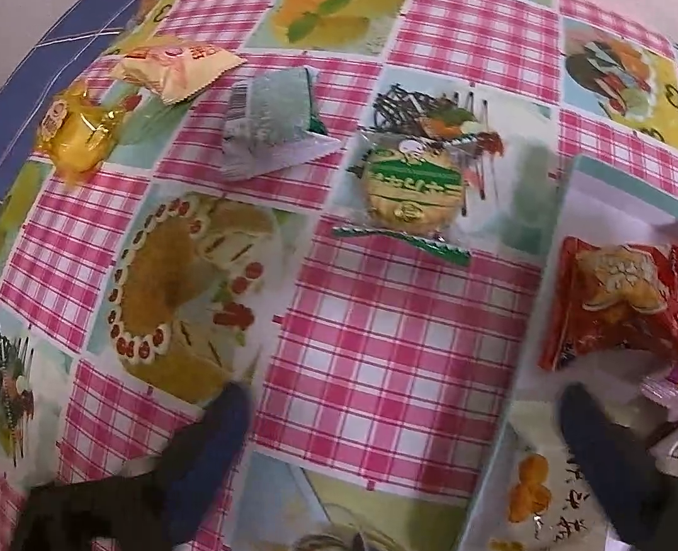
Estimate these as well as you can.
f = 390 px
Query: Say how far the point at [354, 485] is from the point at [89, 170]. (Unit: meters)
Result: Close to 0.271 meters.
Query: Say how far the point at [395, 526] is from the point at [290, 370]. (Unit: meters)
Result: Close to 0.089 meters.
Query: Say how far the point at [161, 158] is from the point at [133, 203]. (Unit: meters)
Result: Close to 0.036 meters.
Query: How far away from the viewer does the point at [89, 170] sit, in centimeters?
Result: 23.7 centimeters.
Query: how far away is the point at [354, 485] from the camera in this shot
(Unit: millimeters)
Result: That's 159 millimeters.
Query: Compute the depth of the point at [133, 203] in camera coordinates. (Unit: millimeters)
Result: Around 228 millimeters.
